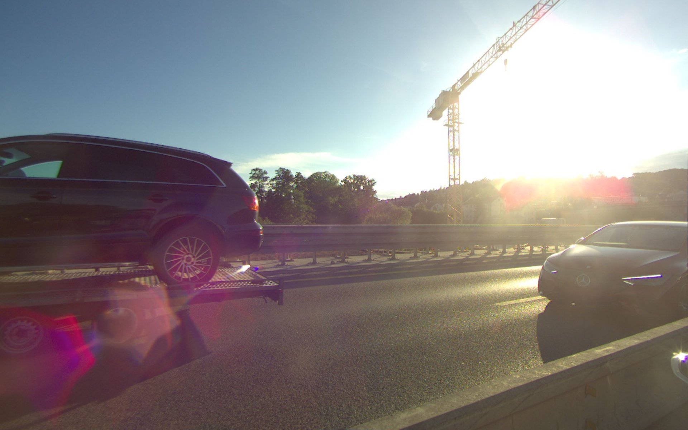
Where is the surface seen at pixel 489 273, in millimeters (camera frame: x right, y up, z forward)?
(3729, -1392, 9191)

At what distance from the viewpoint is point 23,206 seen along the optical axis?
361cm

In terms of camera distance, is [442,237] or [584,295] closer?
[584,295]

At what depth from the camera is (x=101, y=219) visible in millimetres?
3879

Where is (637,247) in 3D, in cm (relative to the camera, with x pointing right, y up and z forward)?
(511, -51, 620)

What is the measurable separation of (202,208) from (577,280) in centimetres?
631

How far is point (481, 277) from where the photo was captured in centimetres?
884

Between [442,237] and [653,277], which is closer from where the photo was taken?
[653,277]

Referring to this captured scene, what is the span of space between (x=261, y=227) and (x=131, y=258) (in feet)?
5.20

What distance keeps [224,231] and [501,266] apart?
8.75 metres

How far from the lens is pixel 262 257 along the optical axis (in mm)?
4925

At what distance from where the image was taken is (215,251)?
15.1 feet

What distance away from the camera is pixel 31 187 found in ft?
11.9

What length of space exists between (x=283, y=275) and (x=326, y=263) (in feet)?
16.4

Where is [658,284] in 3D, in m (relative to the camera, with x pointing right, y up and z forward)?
(4.75, -0.98, 5.38)

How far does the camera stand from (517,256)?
13.5 meters

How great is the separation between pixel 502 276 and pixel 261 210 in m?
6.56

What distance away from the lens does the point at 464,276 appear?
8.73 meters

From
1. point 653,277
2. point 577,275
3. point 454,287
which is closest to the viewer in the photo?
point 653,277

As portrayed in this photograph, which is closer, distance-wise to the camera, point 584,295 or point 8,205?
point 8,205

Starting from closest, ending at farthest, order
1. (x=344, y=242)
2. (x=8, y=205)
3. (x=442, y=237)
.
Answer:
(x=8, y=205), (x=344, y=242), (x=442, y=237)

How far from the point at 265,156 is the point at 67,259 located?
262 cm

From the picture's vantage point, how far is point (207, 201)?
14.6 feet
